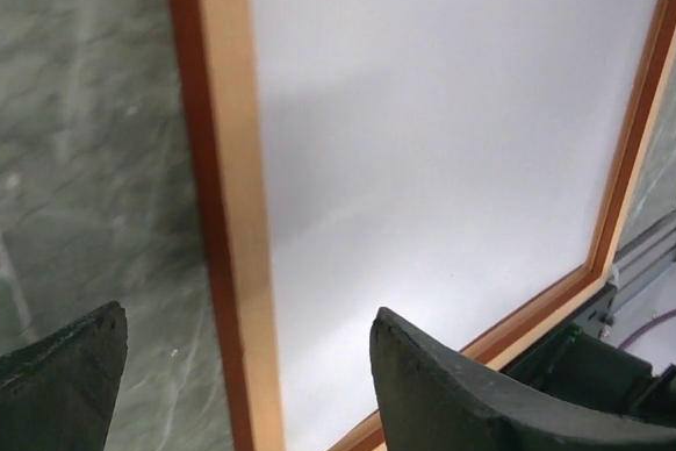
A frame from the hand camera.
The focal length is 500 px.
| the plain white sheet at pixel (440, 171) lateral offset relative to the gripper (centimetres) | right by 8.7 |
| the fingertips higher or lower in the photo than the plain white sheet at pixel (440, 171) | lower |
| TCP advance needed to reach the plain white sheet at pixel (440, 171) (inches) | 4.0 |
